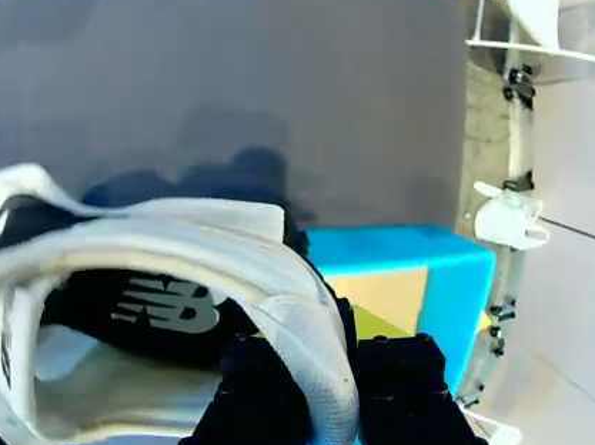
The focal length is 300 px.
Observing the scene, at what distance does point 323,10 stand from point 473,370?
2323mm

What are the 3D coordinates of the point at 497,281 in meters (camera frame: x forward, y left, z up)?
(1.520, -1.200, -0.392)

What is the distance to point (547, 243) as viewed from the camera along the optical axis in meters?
1.16

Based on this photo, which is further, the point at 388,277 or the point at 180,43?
the point at 388,277

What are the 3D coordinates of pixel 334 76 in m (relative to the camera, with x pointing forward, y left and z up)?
(0.354, -0.045, 0.188)

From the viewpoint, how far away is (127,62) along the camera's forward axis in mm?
311

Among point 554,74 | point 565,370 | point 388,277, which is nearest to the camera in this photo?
point 388,277

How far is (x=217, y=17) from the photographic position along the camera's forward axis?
12.29 inches

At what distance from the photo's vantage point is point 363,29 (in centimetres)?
33.9

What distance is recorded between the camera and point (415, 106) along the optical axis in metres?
0.38

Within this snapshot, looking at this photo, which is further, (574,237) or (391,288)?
(574,237)

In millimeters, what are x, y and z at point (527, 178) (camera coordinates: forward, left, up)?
(1262, -1228, 213)

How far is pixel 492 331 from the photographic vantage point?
1.59 metres

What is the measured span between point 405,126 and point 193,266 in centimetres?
38.4

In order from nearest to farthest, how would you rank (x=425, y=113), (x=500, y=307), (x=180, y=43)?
(x=180, y=43) → (x=425, y=113) → (x=500, y=307)

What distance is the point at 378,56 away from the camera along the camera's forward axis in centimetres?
35.2

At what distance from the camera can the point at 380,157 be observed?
0.39 metres

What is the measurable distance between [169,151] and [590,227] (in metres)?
1.54

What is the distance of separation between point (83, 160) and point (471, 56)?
5.051ft

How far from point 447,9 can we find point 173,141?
45.2 cm

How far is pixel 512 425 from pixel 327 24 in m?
2.39

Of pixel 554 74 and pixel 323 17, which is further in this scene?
pixel 554 74

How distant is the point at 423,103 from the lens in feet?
1.24
